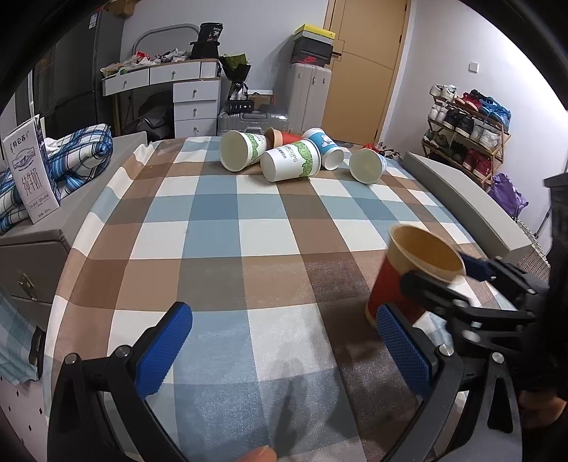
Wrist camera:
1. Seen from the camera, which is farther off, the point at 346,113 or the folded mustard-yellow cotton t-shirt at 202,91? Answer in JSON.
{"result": null}
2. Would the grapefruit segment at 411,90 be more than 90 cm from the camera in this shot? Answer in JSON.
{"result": null}
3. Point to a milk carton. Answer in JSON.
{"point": null}
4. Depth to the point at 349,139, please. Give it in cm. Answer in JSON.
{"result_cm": 214.6}
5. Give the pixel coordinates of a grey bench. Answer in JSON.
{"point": [462, 192]}
